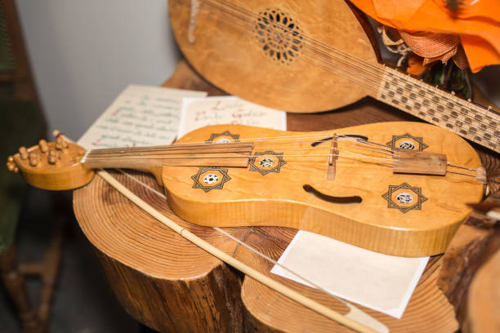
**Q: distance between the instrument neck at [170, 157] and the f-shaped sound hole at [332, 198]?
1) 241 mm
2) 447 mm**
1

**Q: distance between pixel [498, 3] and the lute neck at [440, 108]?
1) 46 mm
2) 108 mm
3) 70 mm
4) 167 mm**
4

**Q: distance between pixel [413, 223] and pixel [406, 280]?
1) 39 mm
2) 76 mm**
2

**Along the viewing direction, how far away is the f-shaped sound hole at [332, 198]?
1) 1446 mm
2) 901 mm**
2

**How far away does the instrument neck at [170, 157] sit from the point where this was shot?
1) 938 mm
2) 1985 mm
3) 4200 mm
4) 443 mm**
1

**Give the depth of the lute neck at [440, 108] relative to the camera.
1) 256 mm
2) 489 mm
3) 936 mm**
3

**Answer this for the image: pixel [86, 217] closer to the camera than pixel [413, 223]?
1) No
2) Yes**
1

